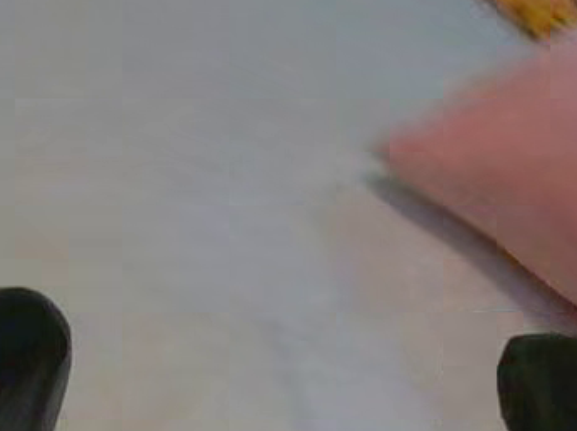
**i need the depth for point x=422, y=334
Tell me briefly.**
13.7 inches.

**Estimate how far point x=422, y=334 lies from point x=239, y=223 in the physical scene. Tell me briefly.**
Close to 5.1 inches.

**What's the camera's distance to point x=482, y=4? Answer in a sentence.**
Its depth is about 27.9 inches.

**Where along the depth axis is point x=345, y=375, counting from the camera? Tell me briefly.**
About 12.8 inches from the camera.

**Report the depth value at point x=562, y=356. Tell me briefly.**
Roughly 3.6 inches from the viewpoint.

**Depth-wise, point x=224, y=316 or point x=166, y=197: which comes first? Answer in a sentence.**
Pretty sure it's point x=224, y=316.

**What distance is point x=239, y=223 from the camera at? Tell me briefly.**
Approximately 16.3 inches.

